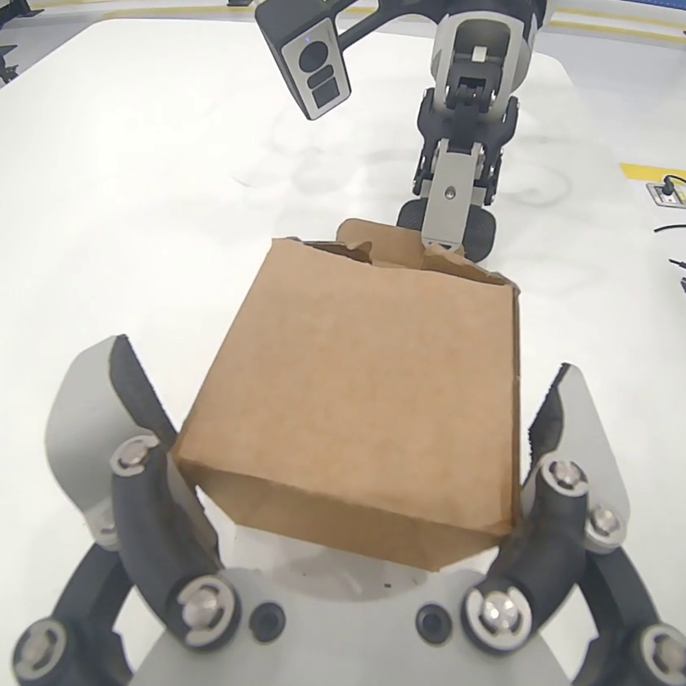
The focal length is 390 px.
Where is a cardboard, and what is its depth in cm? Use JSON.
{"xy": [354, 411], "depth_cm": 9.7}
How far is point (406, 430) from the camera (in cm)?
9.5
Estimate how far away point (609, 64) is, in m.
1.938
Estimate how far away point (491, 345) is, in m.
0.111
